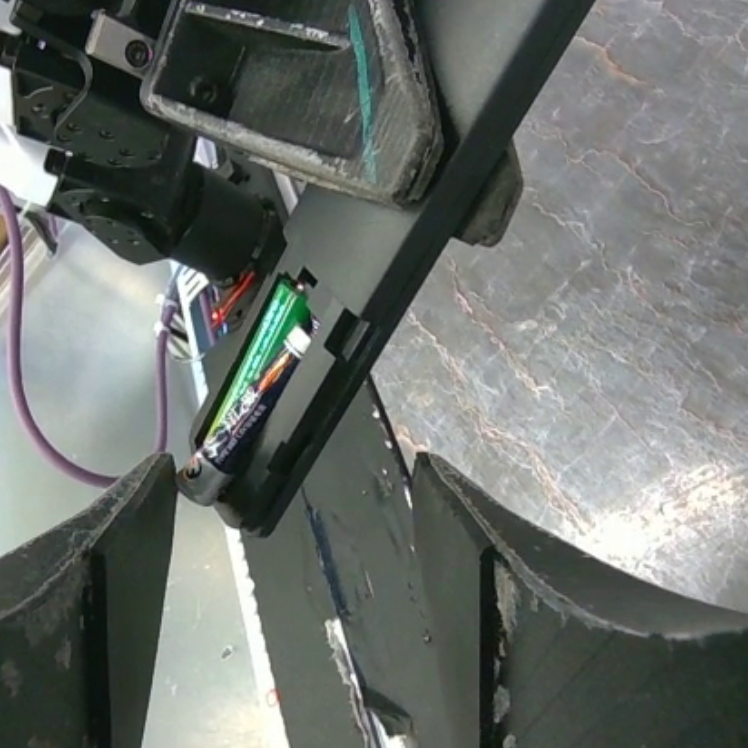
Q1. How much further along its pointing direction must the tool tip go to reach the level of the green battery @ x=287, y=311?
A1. 0.8 inches.

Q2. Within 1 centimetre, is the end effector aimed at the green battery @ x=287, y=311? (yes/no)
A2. No.

